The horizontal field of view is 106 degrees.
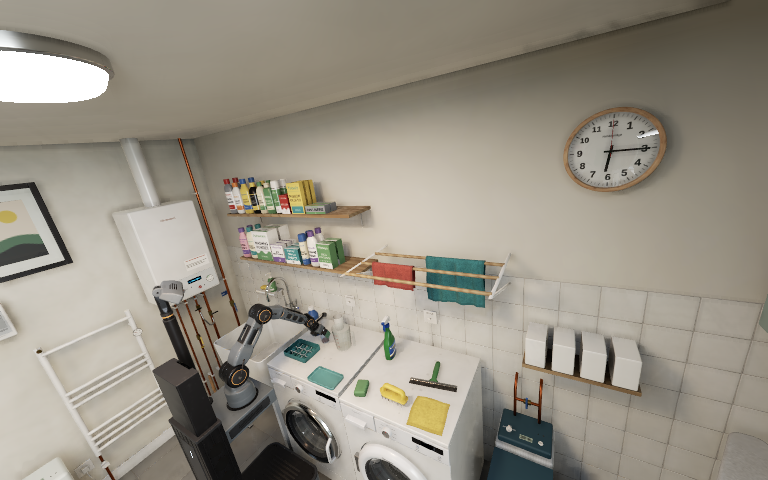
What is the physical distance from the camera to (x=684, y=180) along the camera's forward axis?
102.3 centimetres

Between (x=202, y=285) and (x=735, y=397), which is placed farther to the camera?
(x=202, y=285)

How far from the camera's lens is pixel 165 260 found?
208.1 centimetres

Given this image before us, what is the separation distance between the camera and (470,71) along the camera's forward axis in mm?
1250

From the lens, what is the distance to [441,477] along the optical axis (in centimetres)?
130.7

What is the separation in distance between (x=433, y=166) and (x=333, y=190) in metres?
0.696

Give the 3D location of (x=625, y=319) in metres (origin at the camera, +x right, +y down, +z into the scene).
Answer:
(1.048, 0.345, 1.255)

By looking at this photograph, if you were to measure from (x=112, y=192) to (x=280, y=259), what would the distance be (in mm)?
1276

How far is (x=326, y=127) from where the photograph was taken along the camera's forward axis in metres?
1.727

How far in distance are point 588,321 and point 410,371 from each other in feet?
3.043

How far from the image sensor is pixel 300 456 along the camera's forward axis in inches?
73.58

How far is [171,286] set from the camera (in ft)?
4.461

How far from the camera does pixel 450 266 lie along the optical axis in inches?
56.52

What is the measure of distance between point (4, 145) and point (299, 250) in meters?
1.702

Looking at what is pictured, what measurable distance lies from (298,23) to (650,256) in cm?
144.4

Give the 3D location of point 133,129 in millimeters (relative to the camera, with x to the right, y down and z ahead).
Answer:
(-1436, -633, 1657)

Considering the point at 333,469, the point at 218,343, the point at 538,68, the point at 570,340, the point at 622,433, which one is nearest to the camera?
the point at 538,68

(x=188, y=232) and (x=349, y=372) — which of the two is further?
(x=188, y=232)

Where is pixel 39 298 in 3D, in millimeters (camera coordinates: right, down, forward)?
(-2113, 359, 1773)

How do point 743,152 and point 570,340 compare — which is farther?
point 570,340

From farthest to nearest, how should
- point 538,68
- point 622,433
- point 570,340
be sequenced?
1. point 622,433
2. point 570,340
3. point 538,68

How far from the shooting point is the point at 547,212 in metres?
1.275

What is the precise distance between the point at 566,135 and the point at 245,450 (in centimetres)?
292.1
